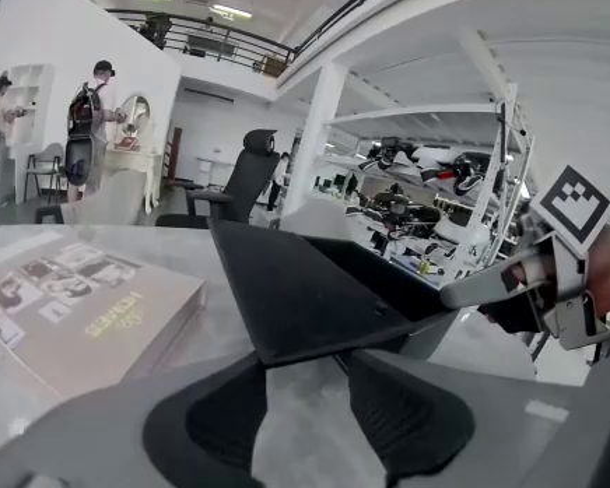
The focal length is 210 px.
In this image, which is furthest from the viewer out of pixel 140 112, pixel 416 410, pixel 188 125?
pixel 188 125

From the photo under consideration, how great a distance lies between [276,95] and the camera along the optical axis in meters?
4.164

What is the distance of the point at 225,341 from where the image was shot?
0.209 metres

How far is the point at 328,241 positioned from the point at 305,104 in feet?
16.747

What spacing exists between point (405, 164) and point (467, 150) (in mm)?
728

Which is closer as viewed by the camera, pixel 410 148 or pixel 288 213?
pixel 410 148

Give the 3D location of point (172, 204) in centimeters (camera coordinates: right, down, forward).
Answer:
(-219.9, -66.0, 317.6)

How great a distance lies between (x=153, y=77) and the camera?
2.140 meters

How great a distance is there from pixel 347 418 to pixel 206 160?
5781mm

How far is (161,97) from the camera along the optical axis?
2318 mm

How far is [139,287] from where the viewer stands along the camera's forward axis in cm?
18.6

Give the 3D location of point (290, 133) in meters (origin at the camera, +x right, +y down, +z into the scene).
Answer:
(-0.404, -3.034, 5.426)

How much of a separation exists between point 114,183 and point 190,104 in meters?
5.034

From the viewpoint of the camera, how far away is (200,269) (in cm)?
32.8

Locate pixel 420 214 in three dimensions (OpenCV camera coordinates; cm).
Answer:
(81.0, -21.0, 137.2)

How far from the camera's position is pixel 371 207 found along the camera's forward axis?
5.374 ft

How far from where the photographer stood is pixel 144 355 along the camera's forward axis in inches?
5.02

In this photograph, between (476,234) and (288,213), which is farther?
(288,213)

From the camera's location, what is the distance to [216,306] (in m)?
0.257

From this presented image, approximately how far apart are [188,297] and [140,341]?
71mm

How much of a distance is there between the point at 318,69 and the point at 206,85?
10.813 feet

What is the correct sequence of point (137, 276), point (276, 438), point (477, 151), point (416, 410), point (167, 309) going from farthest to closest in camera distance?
point (477, 151) > point (137, 276) > point (167, 309) > point (276, 438) > point (416, 410)

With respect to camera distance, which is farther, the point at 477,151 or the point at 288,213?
the point at 288,213
